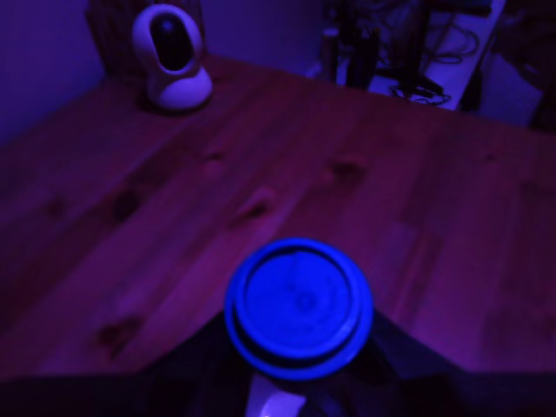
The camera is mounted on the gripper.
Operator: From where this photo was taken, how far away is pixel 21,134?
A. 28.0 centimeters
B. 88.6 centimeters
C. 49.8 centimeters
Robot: C. 49.8 centimeters
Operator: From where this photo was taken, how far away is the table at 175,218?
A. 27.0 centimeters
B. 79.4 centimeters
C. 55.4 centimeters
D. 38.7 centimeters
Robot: D. 38.7 centimeters
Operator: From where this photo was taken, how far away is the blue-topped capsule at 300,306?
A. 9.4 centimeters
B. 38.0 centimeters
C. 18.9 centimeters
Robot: A. 9.4 centimeters
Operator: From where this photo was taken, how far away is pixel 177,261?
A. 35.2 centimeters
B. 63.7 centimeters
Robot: A. 35.2 centimeters
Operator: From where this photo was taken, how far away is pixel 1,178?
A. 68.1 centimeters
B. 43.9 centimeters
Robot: B. 43.9 centimeters
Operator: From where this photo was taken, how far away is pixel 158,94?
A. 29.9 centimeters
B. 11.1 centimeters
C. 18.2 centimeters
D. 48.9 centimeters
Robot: D. 48.9 centimeters
